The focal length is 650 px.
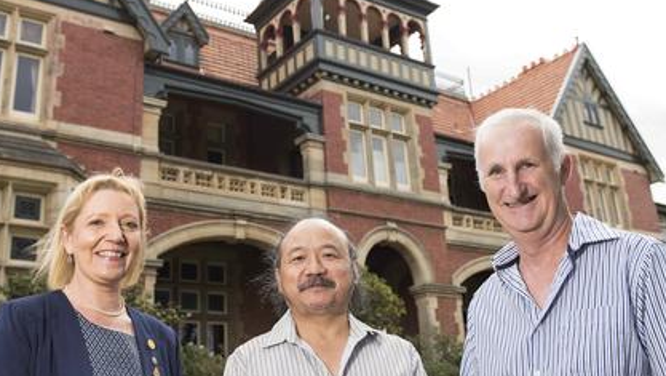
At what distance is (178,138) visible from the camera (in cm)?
1668

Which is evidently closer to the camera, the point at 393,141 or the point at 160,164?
the point at 160,164

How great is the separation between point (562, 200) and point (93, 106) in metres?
11.8

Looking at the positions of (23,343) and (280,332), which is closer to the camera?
(23,343)

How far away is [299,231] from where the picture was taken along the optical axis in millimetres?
3051

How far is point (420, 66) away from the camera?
1849cm

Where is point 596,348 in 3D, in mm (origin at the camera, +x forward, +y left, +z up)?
(2067, -819, -498)

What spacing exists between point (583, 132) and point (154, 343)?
22125 mm

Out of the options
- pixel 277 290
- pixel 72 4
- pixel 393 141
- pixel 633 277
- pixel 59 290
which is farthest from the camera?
pixel 393 141

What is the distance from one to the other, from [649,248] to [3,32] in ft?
41.7

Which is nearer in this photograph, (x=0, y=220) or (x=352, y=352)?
(x=352, y=352)

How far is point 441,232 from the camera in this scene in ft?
57.2

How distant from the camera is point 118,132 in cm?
1294

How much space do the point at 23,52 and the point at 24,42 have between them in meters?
0.18

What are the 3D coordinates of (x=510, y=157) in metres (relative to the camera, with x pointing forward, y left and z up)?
(2.40, -0.64, 0.11)

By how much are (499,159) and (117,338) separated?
166 cm

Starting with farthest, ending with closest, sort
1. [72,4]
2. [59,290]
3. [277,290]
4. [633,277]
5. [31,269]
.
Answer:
[72,4] > [31,269] > [277,290] > [59,290] > [633,277]

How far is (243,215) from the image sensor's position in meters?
14.0

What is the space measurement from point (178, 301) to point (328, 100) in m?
6.14

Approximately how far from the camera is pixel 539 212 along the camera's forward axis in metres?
2.36

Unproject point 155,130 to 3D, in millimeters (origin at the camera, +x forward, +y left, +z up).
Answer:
(13570, 3726, 1208)

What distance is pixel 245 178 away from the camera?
14.5 meters

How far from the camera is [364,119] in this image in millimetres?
16969
